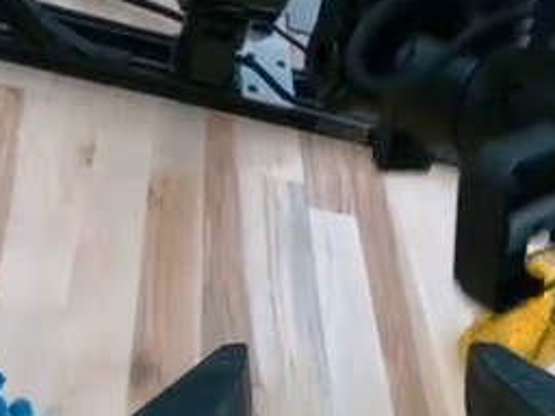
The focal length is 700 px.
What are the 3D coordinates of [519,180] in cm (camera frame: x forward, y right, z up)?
(21.3, 7.4, 0.8)

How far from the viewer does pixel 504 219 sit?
0.701ft

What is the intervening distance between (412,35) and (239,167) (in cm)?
29.0

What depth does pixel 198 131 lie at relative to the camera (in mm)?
607

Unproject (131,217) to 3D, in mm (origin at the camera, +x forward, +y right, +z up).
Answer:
(509, -105, -8)

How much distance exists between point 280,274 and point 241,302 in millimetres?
45

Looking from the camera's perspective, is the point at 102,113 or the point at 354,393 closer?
the point at 354,393

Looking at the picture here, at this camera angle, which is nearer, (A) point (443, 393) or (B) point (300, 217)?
(A) point (443, 393)

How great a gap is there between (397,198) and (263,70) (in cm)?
17.1

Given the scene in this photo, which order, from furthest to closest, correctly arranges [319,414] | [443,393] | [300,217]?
[300,217]
[443,393]
[319,414]

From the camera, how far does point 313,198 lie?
592 millimetres

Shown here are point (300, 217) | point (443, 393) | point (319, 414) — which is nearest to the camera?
point (319, 414)

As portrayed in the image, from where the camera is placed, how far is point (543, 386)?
84 mm

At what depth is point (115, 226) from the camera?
0.498 metres

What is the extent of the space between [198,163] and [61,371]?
226 millimetres

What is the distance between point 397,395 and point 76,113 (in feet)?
1.093

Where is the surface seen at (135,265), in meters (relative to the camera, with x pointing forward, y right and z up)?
(0.478, -0.096, -0.040)

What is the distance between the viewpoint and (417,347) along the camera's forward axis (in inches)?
19.93

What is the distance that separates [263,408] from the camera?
42.8 cm

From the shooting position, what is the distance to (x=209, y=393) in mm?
83

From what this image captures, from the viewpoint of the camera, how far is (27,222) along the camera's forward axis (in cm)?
47.4

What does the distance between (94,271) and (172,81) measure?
221mm
